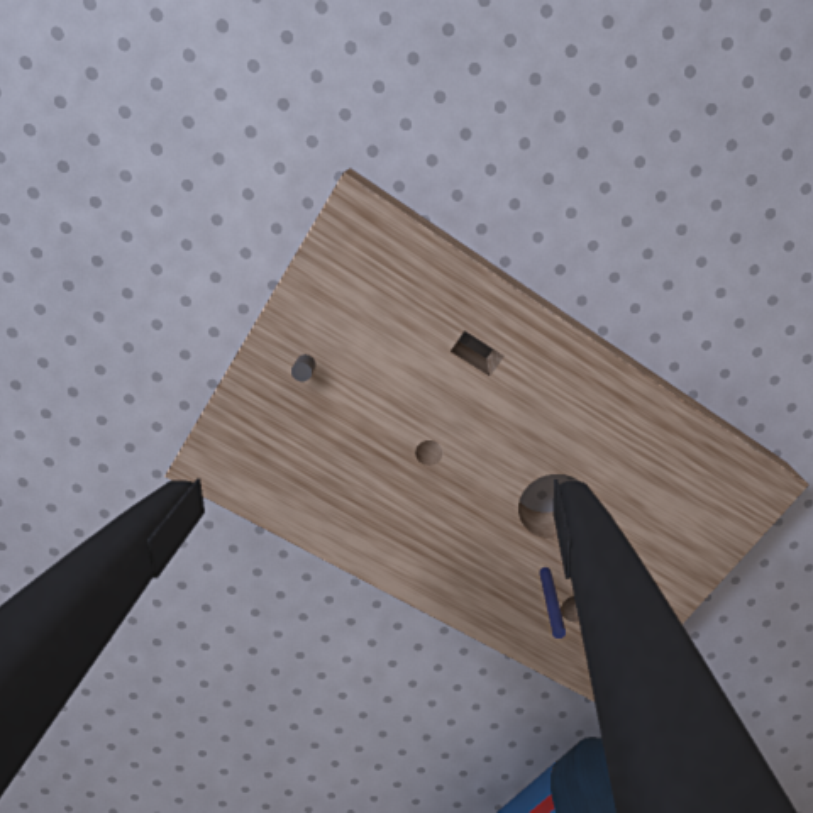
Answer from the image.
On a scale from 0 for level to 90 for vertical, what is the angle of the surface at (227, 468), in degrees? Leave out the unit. 0
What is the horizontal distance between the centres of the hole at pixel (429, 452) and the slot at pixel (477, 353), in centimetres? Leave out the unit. 3.6
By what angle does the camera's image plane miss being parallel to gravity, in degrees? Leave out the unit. 69
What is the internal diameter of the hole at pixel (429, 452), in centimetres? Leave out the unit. 0.9
